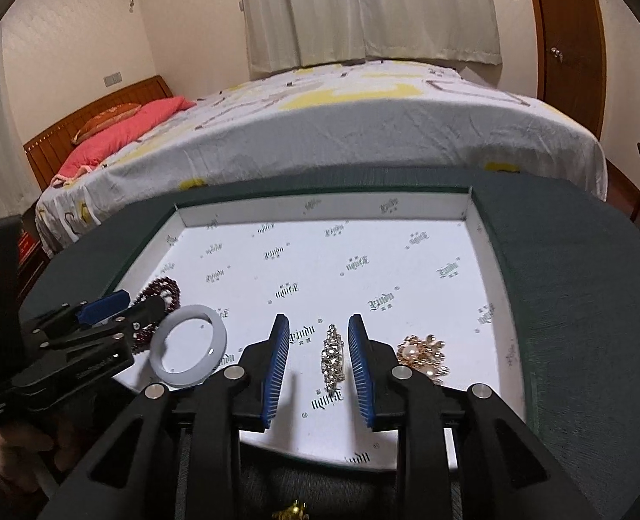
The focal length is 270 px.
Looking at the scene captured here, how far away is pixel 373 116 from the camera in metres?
0.354

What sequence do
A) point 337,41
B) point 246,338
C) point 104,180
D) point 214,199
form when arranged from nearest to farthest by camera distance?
point 246,338 < point 214,199 < point 104,180 < point 337,41

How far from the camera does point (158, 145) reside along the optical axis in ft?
1.757

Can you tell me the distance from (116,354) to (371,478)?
154 millimetres

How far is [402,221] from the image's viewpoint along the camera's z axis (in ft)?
0.780

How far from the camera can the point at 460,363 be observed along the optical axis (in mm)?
135

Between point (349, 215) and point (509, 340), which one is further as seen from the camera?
point (349, 215)

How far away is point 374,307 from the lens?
178mm

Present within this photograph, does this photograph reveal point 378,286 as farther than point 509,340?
Yes

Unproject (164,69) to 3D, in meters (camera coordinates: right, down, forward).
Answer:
(-1.285, -1.566, 1.481)

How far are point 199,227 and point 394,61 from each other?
1.586m

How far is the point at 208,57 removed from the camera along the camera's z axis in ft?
4.675

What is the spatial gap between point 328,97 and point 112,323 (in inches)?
18.42

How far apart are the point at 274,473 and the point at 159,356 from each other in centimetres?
12.6

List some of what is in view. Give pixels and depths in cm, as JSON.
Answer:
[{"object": "bed", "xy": [362, 122], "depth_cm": 36.3}]

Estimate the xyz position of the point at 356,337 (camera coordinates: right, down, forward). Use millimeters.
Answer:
(15, 31, 104)

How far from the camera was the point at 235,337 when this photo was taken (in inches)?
7.10

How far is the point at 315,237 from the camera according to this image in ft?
0.801
